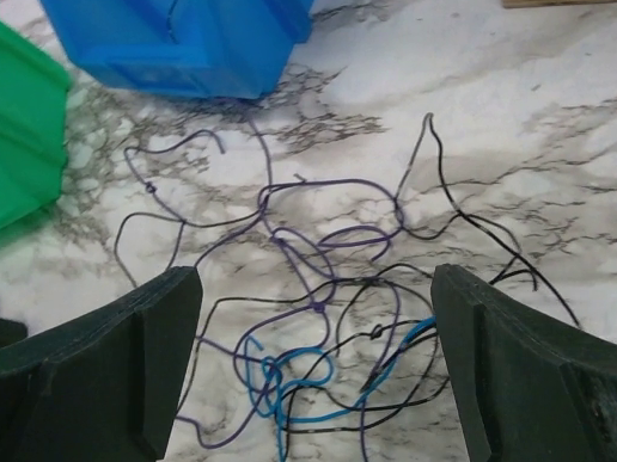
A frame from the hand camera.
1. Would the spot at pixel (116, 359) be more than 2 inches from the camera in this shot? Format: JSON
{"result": true}
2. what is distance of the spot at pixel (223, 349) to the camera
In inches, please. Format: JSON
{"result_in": 10.2}
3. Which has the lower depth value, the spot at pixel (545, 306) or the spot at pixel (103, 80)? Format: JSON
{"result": "spot at pixel (545, 306)"}
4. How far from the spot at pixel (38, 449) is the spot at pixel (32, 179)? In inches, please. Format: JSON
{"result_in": 13.1}
